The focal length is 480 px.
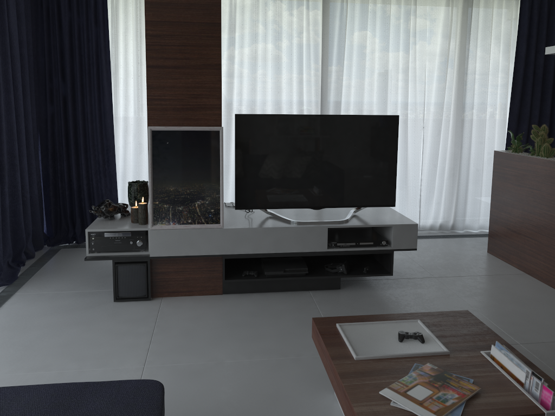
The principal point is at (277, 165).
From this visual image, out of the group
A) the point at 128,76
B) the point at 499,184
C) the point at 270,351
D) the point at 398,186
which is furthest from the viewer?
the point at 398,186

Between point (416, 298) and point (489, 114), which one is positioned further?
point (489, 114)

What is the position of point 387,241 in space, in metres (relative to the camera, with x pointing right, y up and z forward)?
(0.80, -0.56, 3.49)

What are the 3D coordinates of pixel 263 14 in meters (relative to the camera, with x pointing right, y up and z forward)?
(-0.14, 1.48, 4.70)

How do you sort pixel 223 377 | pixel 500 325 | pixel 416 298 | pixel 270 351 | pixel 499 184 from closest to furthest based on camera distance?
pixel 223 377, pixel 270 351, pixel 500 325, pixel 416 298, pixel 499 184

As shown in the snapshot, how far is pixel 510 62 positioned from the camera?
507 cm

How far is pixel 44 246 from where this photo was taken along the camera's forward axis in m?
4.55

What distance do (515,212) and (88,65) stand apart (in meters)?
4.02

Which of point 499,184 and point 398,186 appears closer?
point 499,184

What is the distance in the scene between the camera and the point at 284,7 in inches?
187

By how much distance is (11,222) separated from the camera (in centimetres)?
387

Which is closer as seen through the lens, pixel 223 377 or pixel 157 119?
pixel 223 377

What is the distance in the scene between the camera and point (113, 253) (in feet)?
10.8

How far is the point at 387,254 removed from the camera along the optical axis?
3.60 meters

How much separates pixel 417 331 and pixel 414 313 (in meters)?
0.26

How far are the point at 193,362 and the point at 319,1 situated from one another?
358cm

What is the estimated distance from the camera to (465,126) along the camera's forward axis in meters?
5.11

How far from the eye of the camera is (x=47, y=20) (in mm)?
4373

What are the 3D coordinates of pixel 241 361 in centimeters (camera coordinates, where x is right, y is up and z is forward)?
(-19, -105, 255)

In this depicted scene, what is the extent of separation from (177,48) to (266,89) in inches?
67.2

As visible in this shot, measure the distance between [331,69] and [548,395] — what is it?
3.65m

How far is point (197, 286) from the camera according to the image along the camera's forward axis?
134 inches

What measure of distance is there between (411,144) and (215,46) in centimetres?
266
